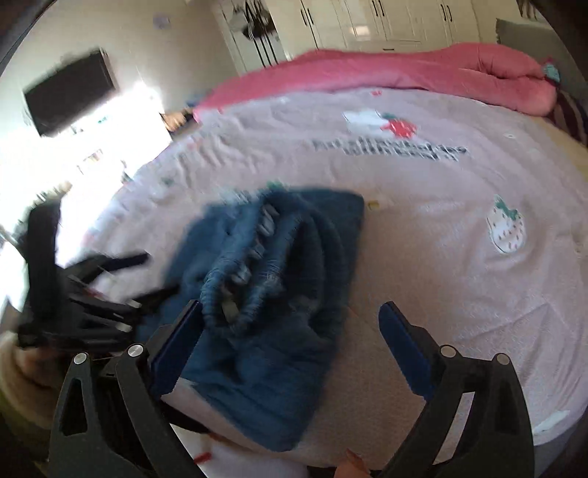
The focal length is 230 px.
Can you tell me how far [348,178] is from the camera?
0.886ft

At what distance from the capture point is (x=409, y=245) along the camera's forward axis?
6.82 inches

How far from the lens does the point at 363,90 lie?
1.685 feet

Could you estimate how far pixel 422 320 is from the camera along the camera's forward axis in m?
0.129

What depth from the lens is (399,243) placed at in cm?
17.7

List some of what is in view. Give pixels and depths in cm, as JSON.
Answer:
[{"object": "elastic waistband", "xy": [239, 279], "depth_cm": 12.2}]

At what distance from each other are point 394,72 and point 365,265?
64.8 cm

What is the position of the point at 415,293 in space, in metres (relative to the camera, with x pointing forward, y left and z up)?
(0.144, -0.090, -0.038)

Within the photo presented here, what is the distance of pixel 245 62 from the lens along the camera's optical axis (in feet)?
8.413

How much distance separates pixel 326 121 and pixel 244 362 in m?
0.450

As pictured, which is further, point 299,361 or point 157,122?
point 157,122

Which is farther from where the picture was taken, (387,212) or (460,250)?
(387,212)

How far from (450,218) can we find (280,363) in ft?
0.635

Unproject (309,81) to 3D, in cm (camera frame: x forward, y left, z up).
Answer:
(59.6, -5.8, 52.1)

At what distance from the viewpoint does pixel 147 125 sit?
4.305 feet

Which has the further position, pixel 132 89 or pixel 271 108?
pixel 132 89

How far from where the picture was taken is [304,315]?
0.126 metres

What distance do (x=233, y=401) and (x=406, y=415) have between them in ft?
0.373
